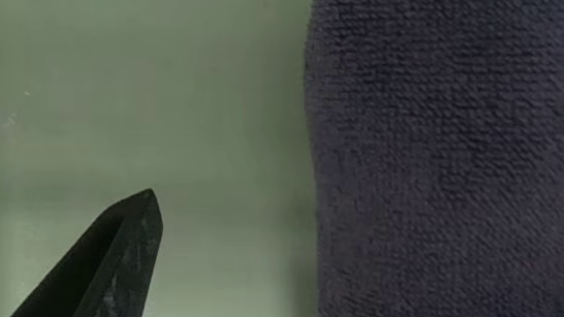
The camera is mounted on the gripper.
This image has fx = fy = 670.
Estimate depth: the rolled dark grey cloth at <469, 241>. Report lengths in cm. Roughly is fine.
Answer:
10 cm
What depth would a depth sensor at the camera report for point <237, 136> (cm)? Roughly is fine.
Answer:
16 cm
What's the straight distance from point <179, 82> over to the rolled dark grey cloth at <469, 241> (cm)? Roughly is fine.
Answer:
8 cm
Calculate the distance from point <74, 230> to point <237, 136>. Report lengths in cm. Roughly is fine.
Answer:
5 cm
